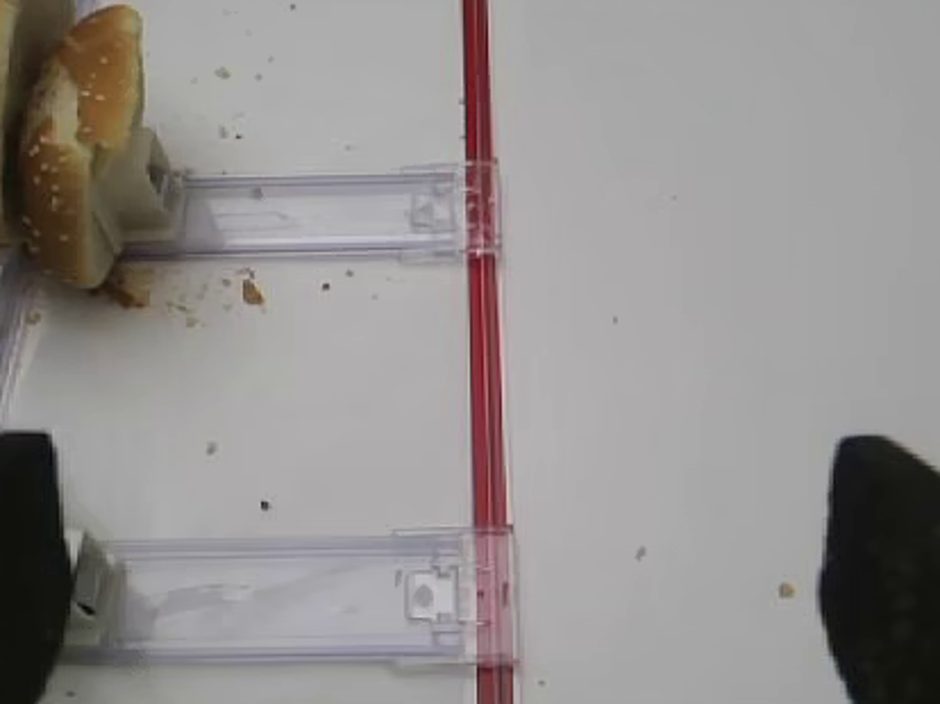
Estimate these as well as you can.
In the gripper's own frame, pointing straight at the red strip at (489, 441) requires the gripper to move down.
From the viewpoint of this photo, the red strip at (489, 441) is 35.3 cm away.
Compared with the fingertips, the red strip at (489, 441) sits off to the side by 1.5 cm right.
